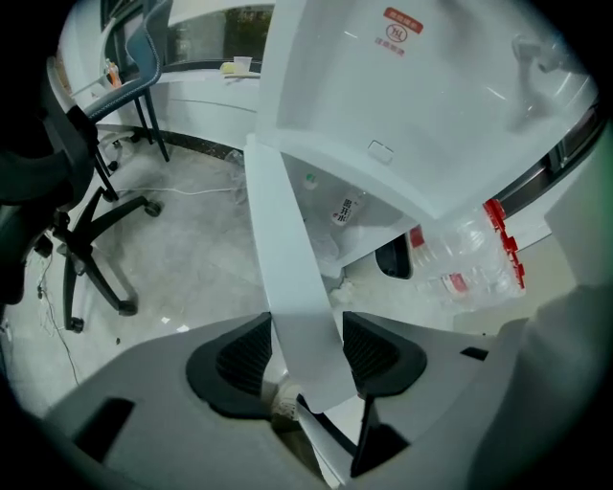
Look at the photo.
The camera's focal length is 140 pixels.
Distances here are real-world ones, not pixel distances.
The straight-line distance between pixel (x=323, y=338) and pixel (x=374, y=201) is 32.8 cm.
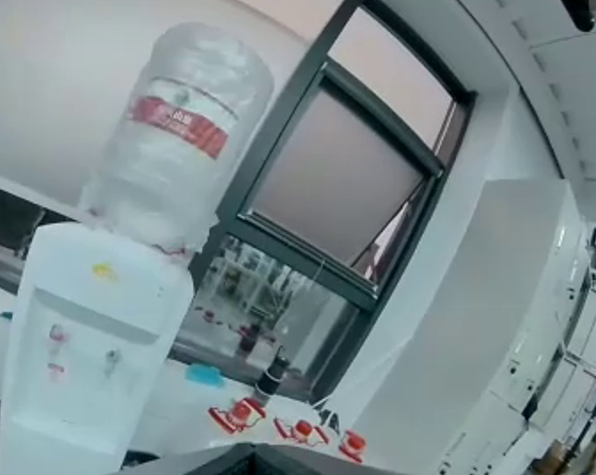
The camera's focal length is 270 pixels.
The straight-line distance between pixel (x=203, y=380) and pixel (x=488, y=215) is 148.3 cm.
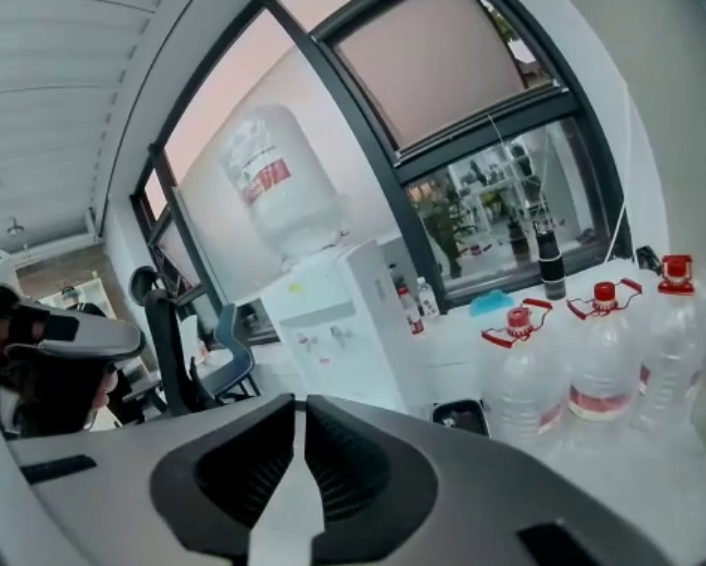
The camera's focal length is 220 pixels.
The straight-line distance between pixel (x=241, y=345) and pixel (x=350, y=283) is 99.4 cm.
